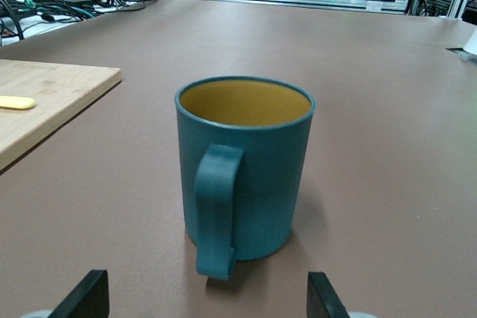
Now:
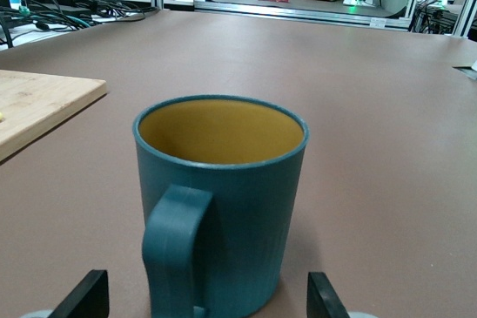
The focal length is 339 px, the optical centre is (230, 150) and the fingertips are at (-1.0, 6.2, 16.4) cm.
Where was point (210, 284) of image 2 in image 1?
[239, 226]
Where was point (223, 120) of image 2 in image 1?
[242, 96]
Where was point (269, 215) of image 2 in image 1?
[285, 169]
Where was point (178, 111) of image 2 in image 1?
[207, 89]
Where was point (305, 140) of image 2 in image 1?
[313, 109]
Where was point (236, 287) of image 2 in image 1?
[259, 230]
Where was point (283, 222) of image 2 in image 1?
[295, 176]
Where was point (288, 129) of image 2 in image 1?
[297, 101]
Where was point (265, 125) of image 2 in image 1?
[277, 99]
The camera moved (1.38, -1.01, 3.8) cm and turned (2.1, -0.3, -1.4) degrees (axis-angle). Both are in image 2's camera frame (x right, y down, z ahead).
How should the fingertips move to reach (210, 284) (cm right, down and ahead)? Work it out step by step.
In image 1: (239, 226)
Lens distortion: small
With the camera's turn undone = (239, 226) rotated by (-2.1, 0.3, 1.4) degrees = (239, 239)
Disparity in y = 239 - 284 = -45 px
Pixels from centre = 239 - 150 = 89 px
Depth = (focal length * move down - pixels from centre * move ahead) / disparity = (339 * (-1.01) - 89 * 3.8) / (-45) = (-342.39 - 338.2) / (-45) = -680.59 / (-45) = 15.1 cm
Right of the camera = (x - centre x) * depth / focal length = (210 - 230) * 15.1 / 339 = -0.9 cm
Down from the camera = (y - centre y) * depth / focal length = (284 - 150) * 15.1 / 339 = 6.0 cm
Offset = (right, down, depth) - fingertips = (-0.9, 6.0, 15.1) - (-1.0, 6.2, 16.4) = (0.1, -0.2, -1.3) cm
If I closed now, would that point be between the fingertips? yes
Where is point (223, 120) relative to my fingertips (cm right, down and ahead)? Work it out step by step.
In image 1: (242, 96)
Lens distortion: small
With the camera's turn undone = (242, 96) rotated by (-2.1, 0.3, 1.4) degrees = (245, 109)
Disparity in x = 245 - 223 = 22 px
Pixels from centre = 245 - 230 = 15 px
Depth = (focal length * move right - pixels from centre * move ahead) / disparity = (339 * 1.38 - 15 * 3.8) / 22 = (467.82 - 57) / 22 = 410.82 / 22 = 18.7 cm
Right of the camera = (x - centre x) * depth / focal length = (223 - 230) * 18.7 / 339 = -0.4 cm
Down from the camera = (y - centre y) * depth / focal length = (120 - 150) * 18.7 / 339 = -1.7 cm
Offset = (right, down, depth) - fingertips = (-0.4, -1.7, 18.7) - (-1.0, 6.2, 16.4) = (0.6, -7.9, 2.3) cm
If I closed now, would that point be between the fingertips? no
